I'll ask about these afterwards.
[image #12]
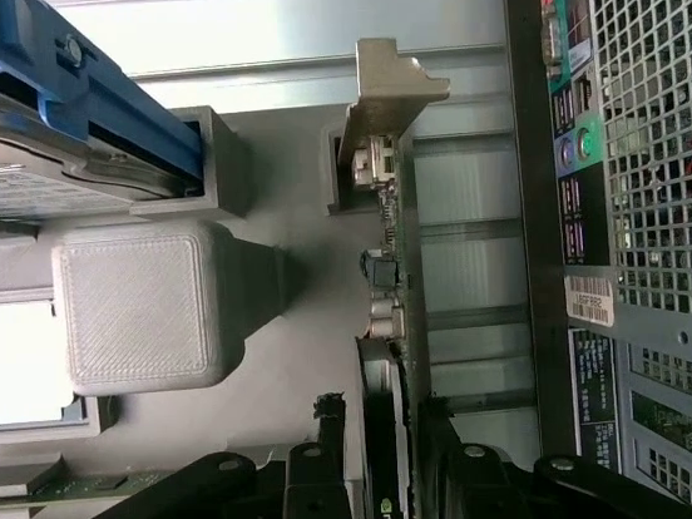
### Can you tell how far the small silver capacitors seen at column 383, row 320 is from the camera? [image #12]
0.153 metres

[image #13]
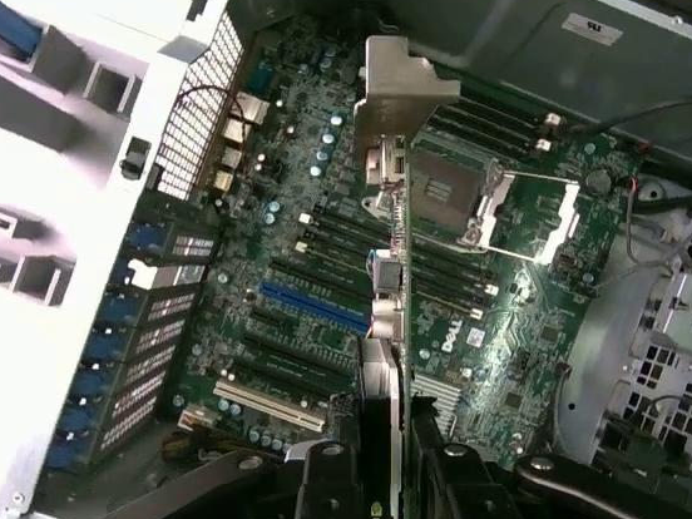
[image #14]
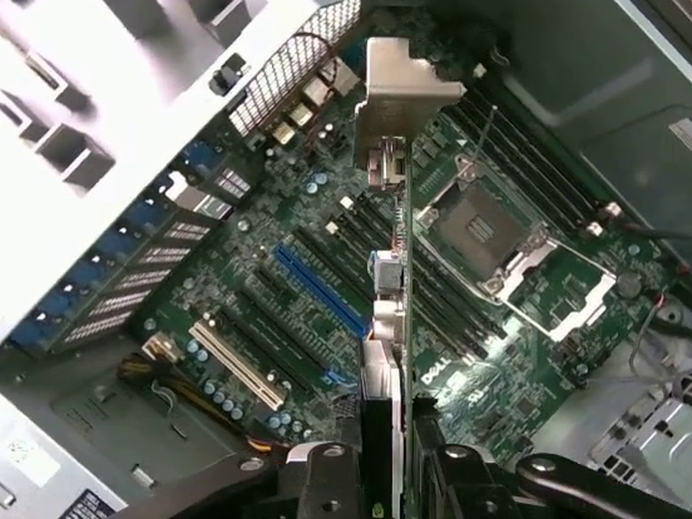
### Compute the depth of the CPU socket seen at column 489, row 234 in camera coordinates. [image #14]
0.375 metres

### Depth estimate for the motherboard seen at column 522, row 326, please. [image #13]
0.381 metres

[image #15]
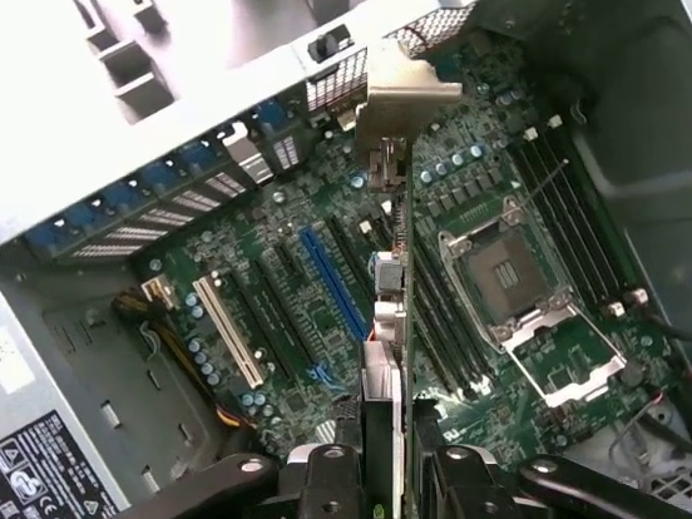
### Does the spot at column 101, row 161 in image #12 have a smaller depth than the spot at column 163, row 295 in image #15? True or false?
true

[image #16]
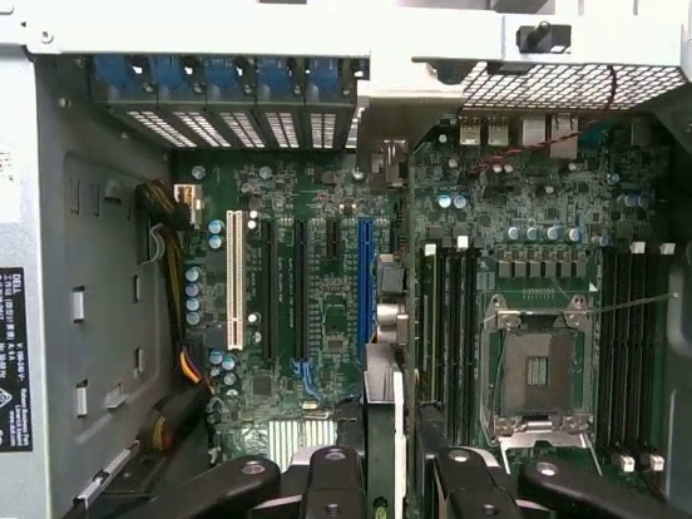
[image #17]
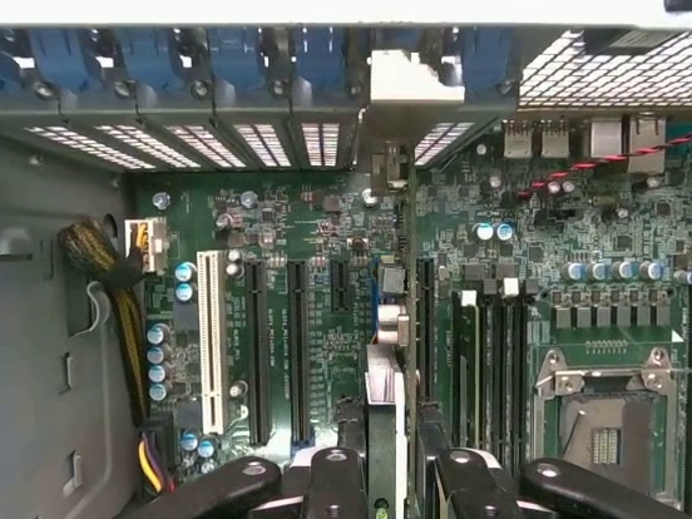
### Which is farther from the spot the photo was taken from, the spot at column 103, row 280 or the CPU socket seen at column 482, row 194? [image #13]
the CPU socket seen at column 482, row 194

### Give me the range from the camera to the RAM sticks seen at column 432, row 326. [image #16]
0.320 metres

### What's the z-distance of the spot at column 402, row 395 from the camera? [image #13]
0.140 metres

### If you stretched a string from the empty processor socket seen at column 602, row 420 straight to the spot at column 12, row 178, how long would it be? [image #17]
0.276 metres

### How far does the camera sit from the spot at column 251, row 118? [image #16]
0.231 metres

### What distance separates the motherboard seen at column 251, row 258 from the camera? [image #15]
0.360 metres

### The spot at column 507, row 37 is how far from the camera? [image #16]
0.171 metres

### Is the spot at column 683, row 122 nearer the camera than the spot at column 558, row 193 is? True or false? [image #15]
true

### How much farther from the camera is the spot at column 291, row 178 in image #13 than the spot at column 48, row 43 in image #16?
0.216 metres

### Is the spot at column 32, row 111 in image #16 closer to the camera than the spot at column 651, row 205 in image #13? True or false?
true

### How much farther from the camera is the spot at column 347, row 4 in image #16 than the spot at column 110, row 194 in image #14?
0.113 metres

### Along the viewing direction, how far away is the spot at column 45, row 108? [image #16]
0.175 metres

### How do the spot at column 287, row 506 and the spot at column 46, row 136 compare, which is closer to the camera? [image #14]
the spot at column 287, row 506

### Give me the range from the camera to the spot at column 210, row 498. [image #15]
0.087 metres

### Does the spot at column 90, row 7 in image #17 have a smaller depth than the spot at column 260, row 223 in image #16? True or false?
true

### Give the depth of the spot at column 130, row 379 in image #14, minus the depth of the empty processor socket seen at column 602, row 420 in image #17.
0.053 metres

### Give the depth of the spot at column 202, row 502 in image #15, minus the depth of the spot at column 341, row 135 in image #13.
-0.294 metres

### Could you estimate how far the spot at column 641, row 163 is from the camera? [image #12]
0.150 metres

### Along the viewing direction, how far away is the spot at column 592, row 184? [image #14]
0.378 metres

